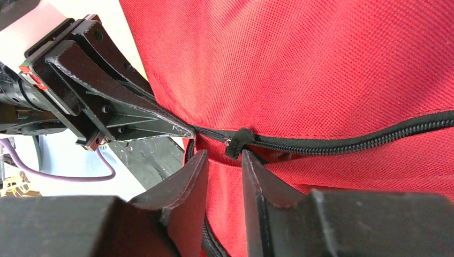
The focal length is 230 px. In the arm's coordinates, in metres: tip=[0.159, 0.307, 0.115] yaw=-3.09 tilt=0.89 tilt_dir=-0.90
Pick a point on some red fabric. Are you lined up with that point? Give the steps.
Red fabric: pixel (294, 69)
Going straight down, the gripper lands at: (235, 146)
Error right in the picture ≈ 0.043 m
Error up in the picture ≈ 0.053 m
Picture right, in the arm's axes = (cos(yaw), sin(yaw)) = (cos(-3.09), sin(-3.09)) = (-0.999, -0.052)
Picture up, in the arm's axes = (-sin(yaw), cos(yaw)) = (0.052, -0.999)
Move = error right × picture right + error up × picture up = 0.043 × (-0.999, -0.052) + 0.053 × (0.052, -0.999) = (-0.040, -0.055) m
Target = tip + move = (0.159, 0.307) + (-0.040, -0.055) = (0.119, 0.252) m
Length of the move = √((-0.040)² + (-0.055)²) = 0.068 m
Lined up (within 0.02 m)? 0.068 ≥ 0.02, so no
